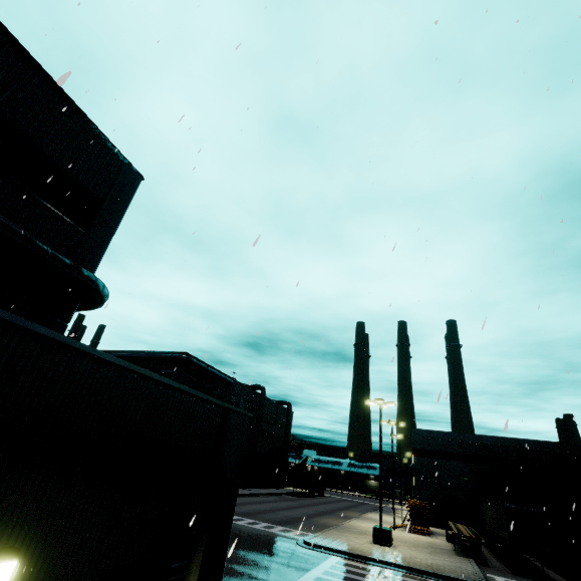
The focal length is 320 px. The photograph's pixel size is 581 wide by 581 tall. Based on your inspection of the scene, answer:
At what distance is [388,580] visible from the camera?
53.7ft

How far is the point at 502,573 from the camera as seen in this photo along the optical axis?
71.8 feet

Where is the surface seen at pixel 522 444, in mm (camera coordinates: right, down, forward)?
(28604, 19013, 39928)

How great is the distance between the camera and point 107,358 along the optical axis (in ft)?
13.4

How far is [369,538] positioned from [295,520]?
26.2ft

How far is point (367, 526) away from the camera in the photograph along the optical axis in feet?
104

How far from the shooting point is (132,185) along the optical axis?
1461 cm

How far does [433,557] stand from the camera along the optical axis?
22.1m

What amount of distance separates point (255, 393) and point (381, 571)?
41.9 meters

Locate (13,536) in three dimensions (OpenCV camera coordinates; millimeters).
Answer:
(-2824, 2506, 3304)

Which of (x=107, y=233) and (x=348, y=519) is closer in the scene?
(x=107, y=233)

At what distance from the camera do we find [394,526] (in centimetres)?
3164

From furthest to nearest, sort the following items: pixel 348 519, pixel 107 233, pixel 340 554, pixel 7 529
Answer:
pixel 348 519 > pixel 340 554 > pixel 107 233 > pixel 7 529

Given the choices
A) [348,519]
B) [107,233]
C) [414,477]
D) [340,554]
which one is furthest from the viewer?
[414,477]

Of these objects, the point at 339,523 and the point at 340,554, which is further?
the point at 339,523

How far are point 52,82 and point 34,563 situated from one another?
47.4ft

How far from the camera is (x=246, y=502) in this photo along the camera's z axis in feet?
125

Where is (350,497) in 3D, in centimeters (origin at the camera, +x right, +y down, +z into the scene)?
(1407, 4867, 7614)

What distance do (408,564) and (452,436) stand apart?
91.8ft

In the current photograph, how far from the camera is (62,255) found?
424 inches

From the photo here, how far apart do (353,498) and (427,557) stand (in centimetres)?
6053

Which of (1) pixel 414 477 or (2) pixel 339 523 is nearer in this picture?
(2) pixel 339 523

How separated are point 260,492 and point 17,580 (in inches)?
2157
